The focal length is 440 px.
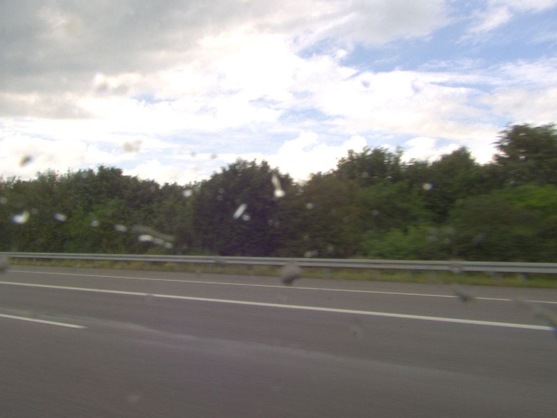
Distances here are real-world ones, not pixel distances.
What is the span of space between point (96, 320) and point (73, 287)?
620 cm

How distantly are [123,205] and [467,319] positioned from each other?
36228mm

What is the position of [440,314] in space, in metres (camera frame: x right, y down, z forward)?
(3.21, 2.04, 9.03)

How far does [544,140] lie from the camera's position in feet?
109

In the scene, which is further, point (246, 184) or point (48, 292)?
point (246, 184)

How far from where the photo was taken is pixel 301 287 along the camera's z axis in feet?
45.8

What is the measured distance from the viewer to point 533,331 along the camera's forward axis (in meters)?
7.49

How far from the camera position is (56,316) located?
8.24 m

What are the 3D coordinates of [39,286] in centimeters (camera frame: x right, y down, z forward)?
(-778, 240, 1356)

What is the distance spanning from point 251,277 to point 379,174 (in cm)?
2321

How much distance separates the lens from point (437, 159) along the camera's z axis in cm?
4291

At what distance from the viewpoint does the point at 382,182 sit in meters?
37.0

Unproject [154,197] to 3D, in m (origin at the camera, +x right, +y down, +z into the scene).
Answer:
(-11.60, -1.06, 40.23)

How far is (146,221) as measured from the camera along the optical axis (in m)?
38.4

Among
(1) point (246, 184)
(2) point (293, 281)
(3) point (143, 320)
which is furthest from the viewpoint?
(1) point (246, 184)

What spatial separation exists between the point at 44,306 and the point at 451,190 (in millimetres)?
31849

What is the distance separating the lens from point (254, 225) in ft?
100

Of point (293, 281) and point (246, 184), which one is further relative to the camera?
point (246, 184)

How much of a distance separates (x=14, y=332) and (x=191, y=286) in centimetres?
723

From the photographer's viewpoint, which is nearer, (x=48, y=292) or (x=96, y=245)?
(x=48, y=292)

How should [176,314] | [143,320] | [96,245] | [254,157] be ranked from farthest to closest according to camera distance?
[96,245] → [254,157] → [176,314] → [143,320]

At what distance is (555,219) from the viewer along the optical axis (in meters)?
25.7

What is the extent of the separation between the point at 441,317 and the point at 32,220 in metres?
42.7
